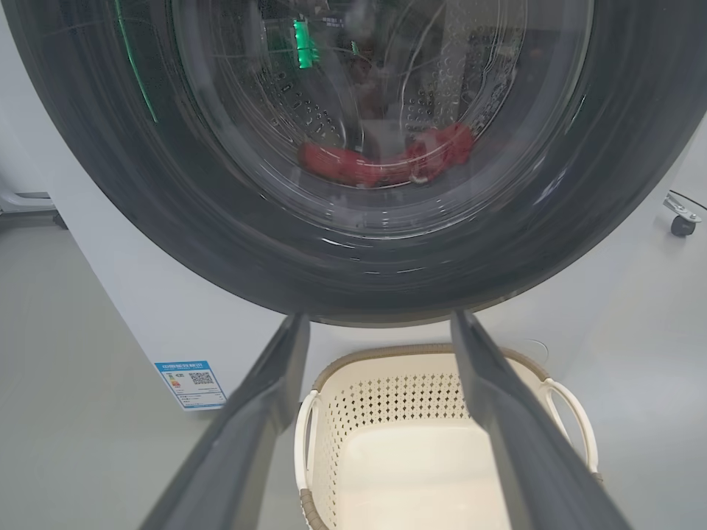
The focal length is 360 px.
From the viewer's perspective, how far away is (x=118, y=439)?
0.429 metres

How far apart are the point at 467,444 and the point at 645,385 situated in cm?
40.9

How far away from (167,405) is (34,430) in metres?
0.146

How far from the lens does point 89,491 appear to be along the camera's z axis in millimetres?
383

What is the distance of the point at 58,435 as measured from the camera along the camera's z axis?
0.422 meters

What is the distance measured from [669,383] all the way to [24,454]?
0.990 meters

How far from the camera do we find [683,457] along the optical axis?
1.649 ft

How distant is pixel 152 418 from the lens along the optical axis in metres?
0.456

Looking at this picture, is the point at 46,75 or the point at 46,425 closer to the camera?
the point at 46,75

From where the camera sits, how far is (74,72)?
220 millimetres

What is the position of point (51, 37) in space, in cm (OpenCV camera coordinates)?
(-16.7, -12.7, 20.3)

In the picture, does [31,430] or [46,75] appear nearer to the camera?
[46,75]

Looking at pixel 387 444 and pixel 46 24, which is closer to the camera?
pixel 46 24

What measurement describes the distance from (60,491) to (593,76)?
2.132ft

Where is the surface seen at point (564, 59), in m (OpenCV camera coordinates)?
(0.173, -0.168, 0.285)

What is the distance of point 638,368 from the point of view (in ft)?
2.073

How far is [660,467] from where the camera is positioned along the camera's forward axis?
48.6 cm
